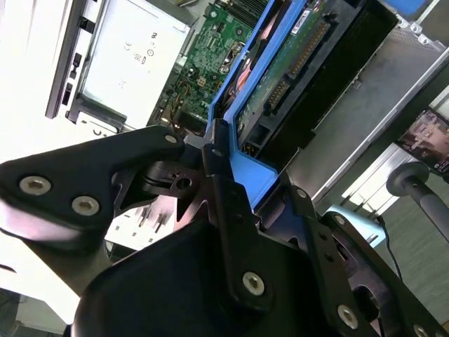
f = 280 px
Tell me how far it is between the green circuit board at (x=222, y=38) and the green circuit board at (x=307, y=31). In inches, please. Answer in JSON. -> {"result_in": 12.3}
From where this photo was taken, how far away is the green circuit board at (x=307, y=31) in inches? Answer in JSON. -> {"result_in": 4.7}
